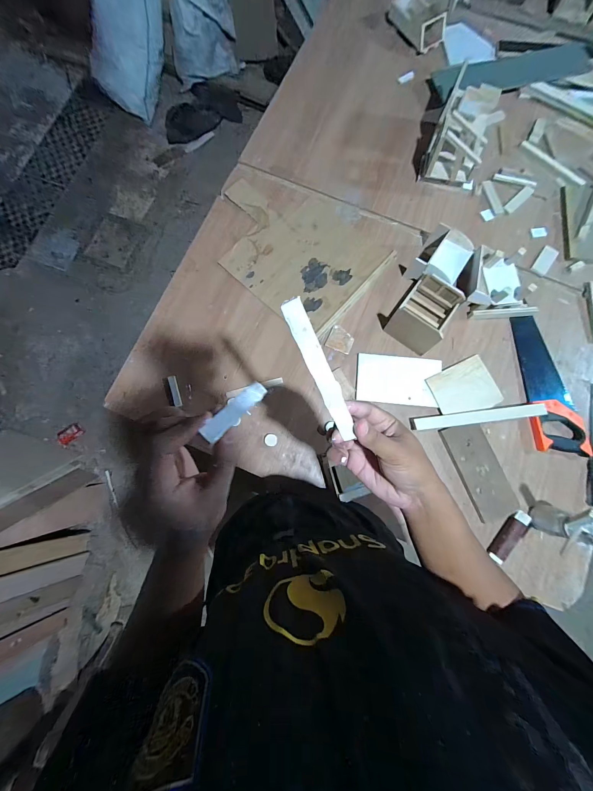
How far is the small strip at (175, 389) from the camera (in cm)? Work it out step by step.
Opposite edges: (171, 375), (177, 408)
True size ≈ 8.3 cm
Size in pixels = √((177 - 171)² + (408 - 375)²) = 34 px
Focal length ≈ 290 px
Distance = focal length × true size / size in pixels = 290 × 8.3 / 34 = 70.8 cm
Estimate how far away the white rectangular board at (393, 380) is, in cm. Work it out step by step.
Opposite edges: (356, 365), (440, 371)
True size ≈ 21.3 cm
Size in pixels = √((440 - 356)² + (371 - 365)²) = 84 px
Distance = focal length × true size / size in pixels = 290 × 21.3 / 84 = 73.5 cm
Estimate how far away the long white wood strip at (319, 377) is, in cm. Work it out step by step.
Opposite edges: (288, 301), (352, 441)
True size ≈ 13.7 cm
Size in pixels = √((352 - 288)² + (441 - 301)²) = 154 px
Distance = focal length × true size / size in pixels = 290 × 13.7 / 154 = 25.8 cm
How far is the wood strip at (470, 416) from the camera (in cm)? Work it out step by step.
Opposite edges: (410, 426), (547, 409)
True size ≈ 33.1 cm
Size in pixels = √((547 - 410)² + (426 - 409)²) = 138 px
Distance = focal length × true size / size in pixels = 290 × 33.1 / 138 = 69.6 cm
